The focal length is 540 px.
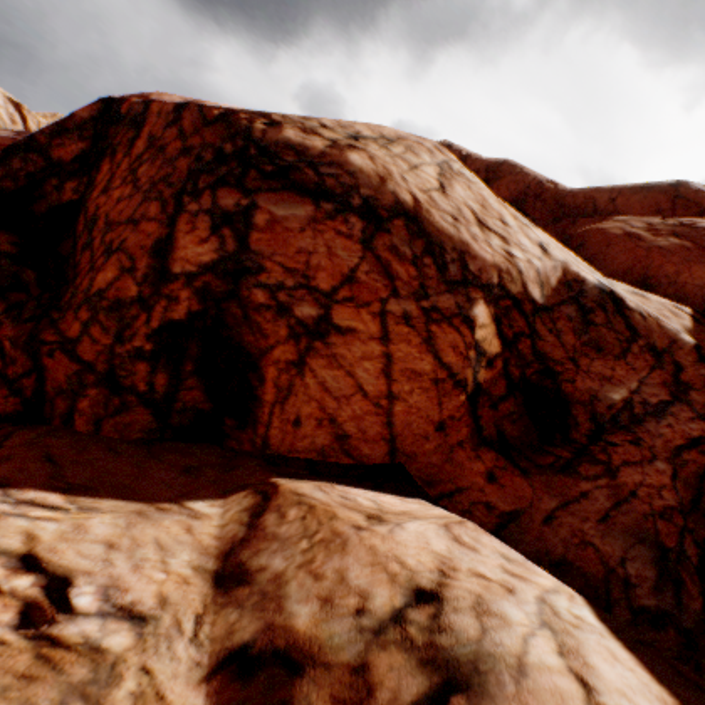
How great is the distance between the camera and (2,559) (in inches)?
208

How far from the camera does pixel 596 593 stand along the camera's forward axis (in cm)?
739

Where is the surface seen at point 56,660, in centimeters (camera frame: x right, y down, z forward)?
(-223, 237, 432)

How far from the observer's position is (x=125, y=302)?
8479mm

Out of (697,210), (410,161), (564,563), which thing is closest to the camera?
(564,563)

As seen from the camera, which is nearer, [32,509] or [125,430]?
[32,509]

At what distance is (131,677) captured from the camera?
4305mm

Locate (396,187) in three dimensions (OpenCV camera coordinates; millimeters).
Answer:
(798, -2734, 9117)

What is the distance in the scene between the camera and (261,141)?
9.26 metres

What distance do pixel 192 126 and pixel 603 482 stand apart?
350 inches

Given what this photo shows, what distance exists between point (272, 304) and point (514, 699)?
6108mm

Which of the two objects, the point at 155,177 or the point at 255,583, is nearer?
the point at 255,583

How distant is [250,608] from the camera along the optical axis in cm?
503

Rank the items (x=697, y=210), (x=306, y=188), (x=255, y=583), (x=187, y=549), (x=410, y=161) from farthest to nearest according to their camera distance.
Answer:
1. (x=697, y=210)
2. (x=410, y=161)
3. (x=306, y=188)
4. (x=187, y=549)
5. (x=255, y=583)

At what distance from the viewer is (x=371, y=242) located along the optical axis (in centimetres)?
873

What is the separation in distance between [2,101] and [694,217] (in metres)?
71.7

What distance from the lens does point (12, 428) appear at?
8650 mm

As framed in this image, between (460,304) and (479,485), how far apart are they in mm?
2941

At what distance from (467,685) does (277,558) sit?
7.83ft

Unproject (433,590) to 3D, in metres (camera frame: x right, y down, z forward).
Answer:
(0.79, 2.27, 4.93)

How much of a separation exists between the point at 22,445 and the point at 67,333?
191 centimetres

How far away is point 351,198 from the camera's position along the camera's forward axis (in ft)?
29.2
